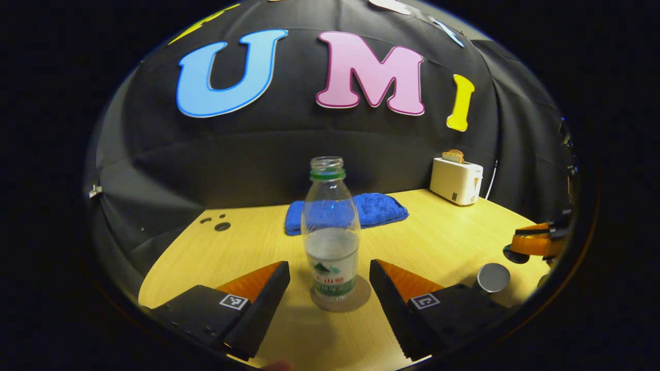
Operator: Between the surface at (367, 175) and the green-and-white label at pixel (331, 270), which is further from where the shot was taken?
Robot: the surface at (367, 175)
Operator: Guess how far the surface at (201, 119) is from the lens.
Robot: about 295 mm
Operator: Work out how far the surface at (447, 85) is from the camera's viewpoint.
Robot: about 400 mm
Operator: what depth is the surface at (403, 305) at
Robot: about 69 mm
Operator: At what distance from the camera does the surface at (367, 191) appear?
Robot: about 558 mm
